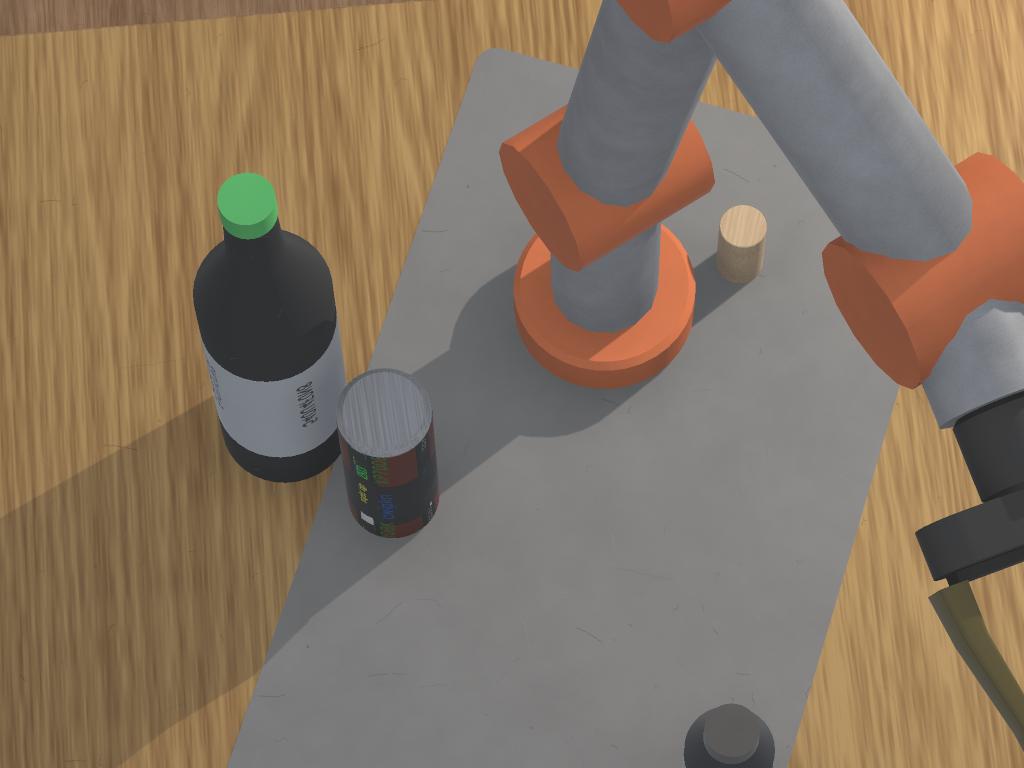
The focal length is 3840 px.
(1) Please report the distance between the lens and the surface at (366, 441).
A: 1.10 meters B: 2.10 meters
Solution: B
(2) Is the separation between the can at (388, 452) and the camera under 0.9 meters?
A: Yes B: No
Solution: B
(3) Camera distance of the surface at (667, 276)?
A: 1.32 meters B: 2.24 meters C: 3.81 meters D: 0.78 meters
Solution: B
(4) What depth would a depth sensor at the camera report for the surface at (841, 340)?
A: 7.29 meters B: 4.06 meters C: 2.27 meters
Solution: C
